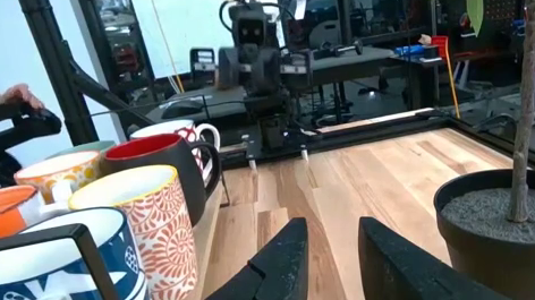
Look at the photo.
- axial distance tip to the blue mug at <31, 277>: 0.054 meters
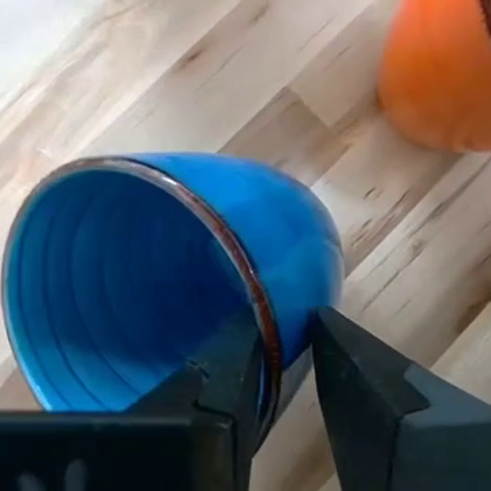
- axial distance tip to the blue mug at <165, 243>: 0.055 meters
